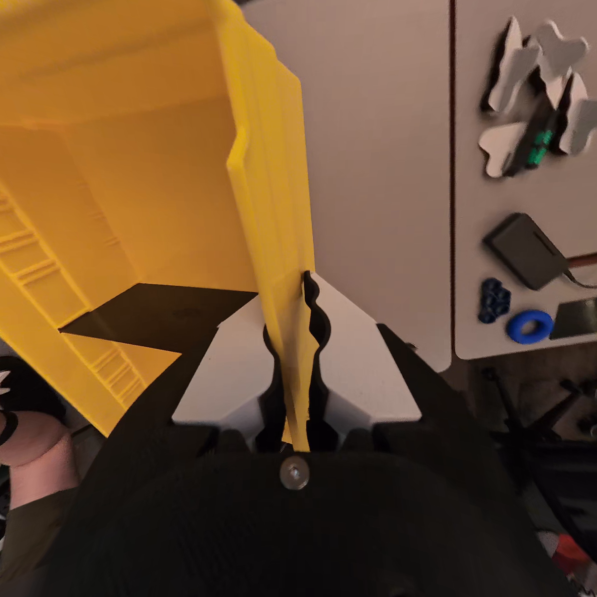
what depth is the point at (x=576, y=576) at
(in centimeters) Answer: Maybe 162.0 cm.
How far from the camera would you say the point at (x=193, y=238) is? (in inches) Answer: It's roughly 7.6 in from the lens.
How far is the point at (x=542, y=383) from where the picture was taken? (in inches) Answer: That's 52.0 in.
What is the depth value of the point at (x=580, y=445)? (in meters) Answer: That's 0.998 m.
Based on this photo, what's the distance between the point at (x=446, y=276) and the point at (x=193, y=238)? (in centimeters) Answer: That's roughly 37.8 cm.
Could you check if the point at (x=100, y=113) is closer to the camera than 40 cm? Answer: yes
